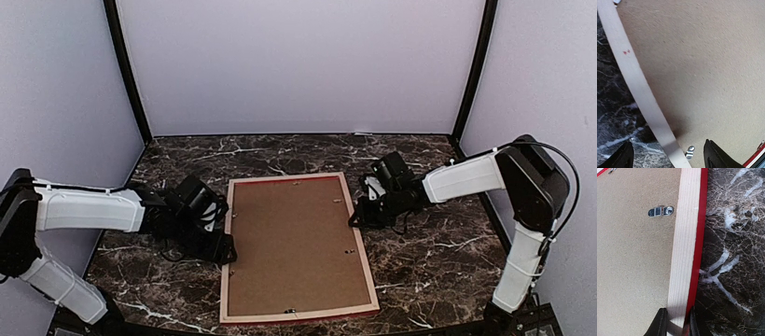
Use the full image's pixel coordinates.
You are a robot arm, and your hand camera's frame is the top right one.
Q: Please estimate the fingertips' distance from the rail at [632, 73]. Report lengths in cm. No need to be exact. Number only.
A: 7
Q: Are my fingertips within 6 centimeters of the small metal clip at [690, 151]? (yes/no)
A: yes
